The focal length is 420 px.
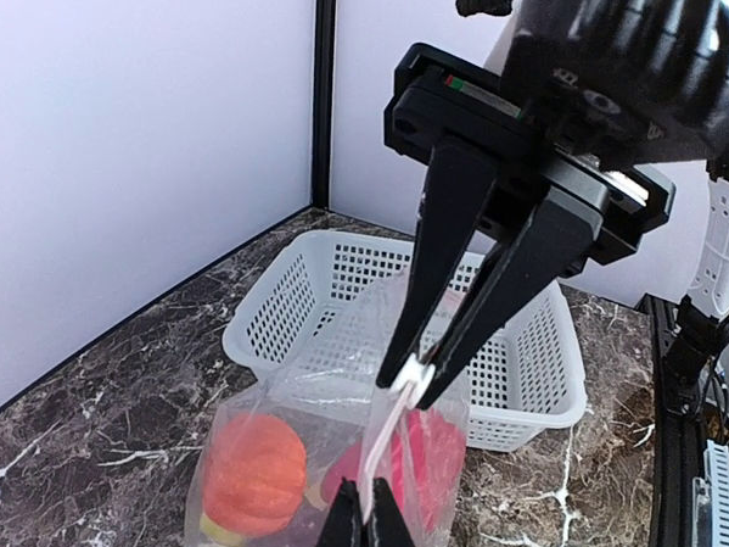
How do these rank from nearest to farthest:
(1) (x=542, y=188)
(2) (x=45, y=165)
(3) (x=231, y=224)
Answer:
(1) (x=542, y=188) < (2) (x=45, y=165) < (3) (x=231, y=224)

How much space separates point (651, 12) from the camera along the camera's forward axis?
0.116 ft

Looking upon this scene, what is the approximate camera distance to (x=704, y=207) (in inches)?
22.19

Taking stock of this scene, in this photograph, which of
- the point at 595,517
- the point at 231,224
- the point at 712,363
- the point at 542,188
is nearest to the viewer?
the point at 542,188

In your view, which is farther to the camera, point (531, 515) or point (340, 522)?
point (531, 515)

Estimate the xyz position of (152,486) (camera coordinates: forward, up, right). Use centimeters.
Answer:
(33.5, -20.8, -20.5)

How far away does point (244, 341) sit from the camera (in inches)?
15.64

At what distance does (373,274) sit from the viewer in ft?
1.870

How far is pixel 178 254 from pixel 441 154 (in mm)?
605

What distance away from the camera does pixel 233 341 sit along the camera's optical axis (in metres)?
0.380

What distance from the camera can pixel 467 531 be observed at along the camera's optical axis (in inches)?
12.83

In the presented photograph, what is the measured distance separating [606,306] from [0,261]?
892 millimetres

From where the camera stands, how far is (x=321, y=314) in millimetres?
573

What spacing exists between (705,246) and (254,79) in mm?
714

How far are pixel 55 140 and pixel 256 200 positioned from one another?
41.2cm

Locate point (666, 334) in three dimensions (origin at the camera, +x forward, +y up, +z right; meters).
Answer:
(0.574, -0.102, 0.510)

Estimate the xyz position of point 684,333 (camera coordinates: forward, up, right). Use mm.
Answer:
(455, -82, 441)

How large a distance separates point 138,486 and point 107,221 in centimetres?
34.7

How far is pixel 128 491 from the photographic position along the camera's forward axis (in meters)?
0.324

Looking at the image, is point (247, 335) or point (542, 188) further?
point (247, 335)

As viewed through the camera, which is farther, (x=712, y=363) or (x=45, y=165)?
(x=712, y=363)

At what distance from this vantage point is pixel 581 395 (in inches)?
13.17

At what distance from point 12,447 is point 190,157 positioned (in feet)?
1.569
